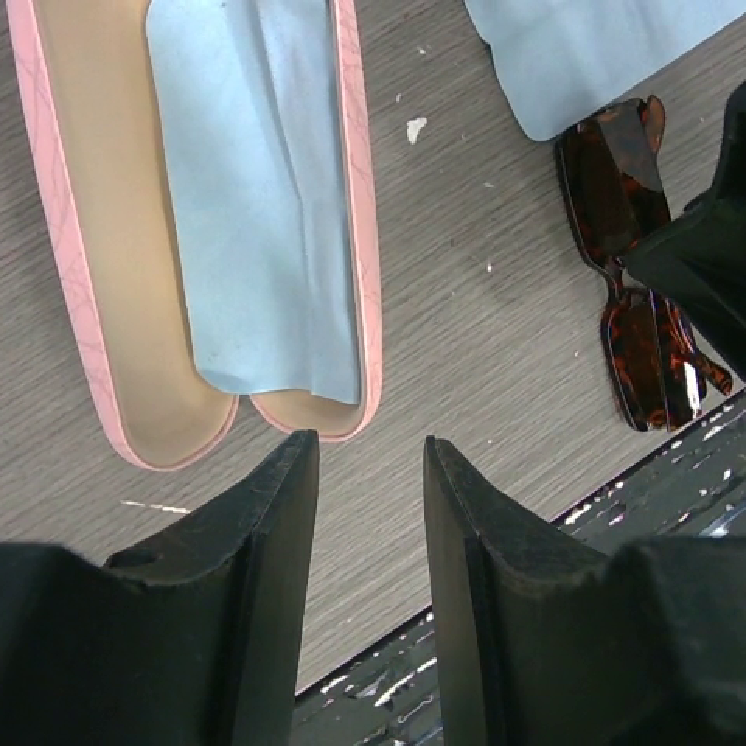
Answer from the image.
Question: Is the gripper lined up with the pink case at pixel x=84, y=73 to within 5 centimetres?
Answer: no

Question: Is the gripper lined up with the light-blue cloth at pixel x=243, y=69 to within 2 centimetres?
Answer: no

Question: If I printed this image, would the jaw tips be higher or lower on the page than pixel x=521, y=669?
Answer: In the image, the jaw tips appear higher than pixel x=521, y=669.

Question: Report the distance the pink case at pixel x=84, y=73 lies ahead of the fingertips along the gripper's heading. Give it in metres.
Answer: The approach depth from the fingertips to the pink case at pixel x=84, y=73 is about 0.106 metres.

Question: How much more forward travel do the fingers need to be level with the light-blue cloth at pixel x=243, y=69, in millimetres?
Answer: The forward distance from the fingertips along the approach axis to the light-blue cloth at pixel x=243, y=69 is 108 millimetres.

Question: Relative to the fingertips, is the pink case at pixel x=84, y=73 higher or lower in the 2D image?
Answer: The pink case at pixel x=84, y=73 is higher in the 2D image.

